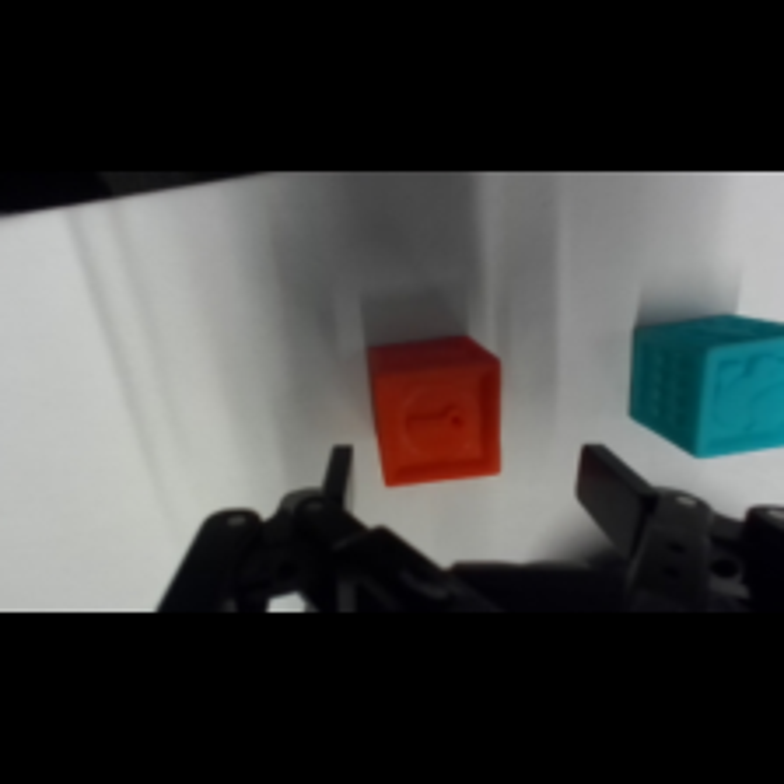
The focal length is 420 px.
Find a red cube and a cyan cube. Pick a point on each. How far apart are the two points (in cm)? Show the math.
Red cube: pixel (435, 404), depth: about 19.0 cm
Cyan cube: pixel (715, 386), depth: about 19.5 cm
Offset in the image plane: about 13.0 cm
Depth offset = 19.5 - 19.0 = 0.5 cm
Distance = sqrt(offset in the image plane^2 + depth offset^2) = sqrt(13.0^2 + 0.5^2) = 13.0 cm
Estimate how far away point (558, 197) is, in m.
0.212
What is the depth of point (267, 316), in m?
0.218
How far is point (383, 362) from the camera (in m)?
0.202
